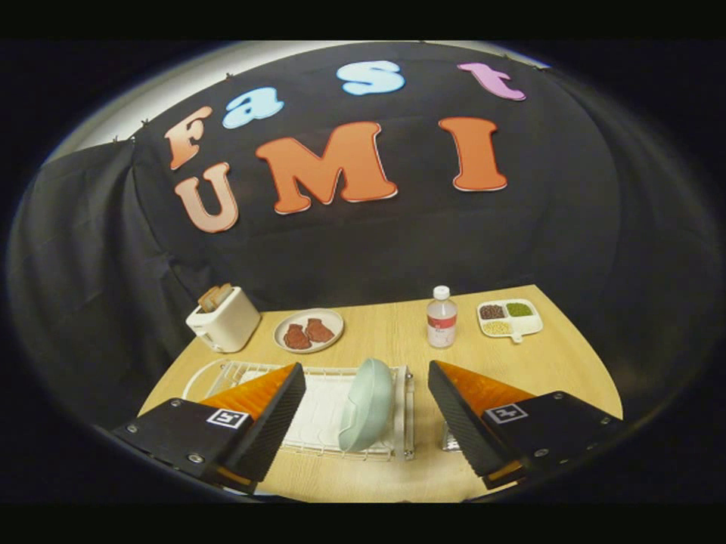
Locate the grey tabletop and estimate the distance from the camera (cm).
not in frame
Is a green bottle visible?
no
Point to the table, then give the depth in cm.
(395, 332), 60.3 centimeters
